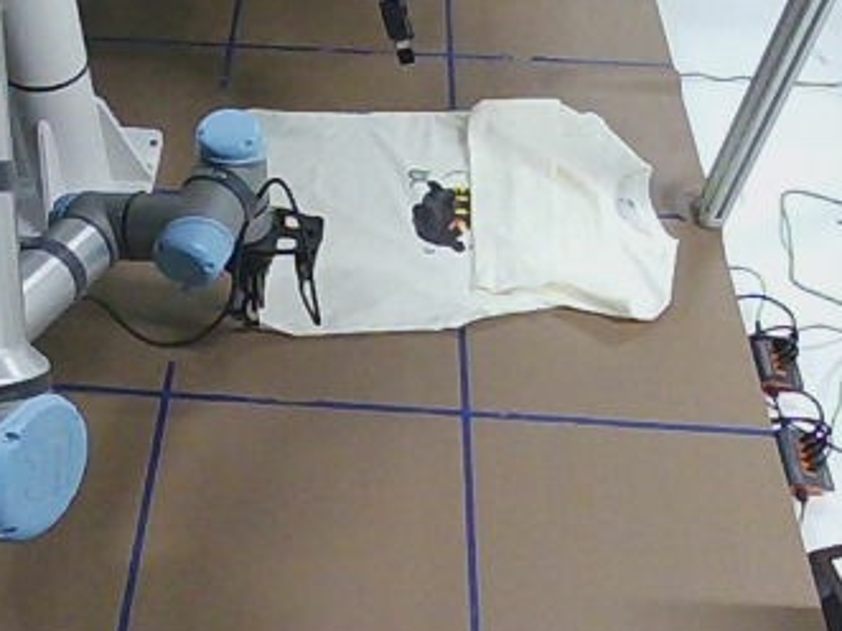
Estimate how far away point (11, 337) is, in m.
0.70
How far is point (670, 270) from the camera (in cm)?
137.6
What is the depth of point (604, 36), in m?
1.73
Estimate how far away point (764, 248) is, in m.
1.56
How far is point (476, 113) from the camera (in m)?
1.56
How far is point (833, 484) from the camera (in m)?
1.29
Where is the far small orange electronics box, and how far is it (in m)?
(774, 354), 1.382 m
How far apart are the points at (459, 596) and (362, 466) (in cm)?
20.5
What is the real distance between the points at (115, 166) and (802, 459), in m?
1.08
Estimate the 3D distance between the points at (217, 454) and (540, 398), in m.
0.44
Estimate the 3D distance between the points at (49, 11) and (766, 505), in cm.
109.1
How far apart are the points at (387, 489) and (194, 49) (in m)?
0.98
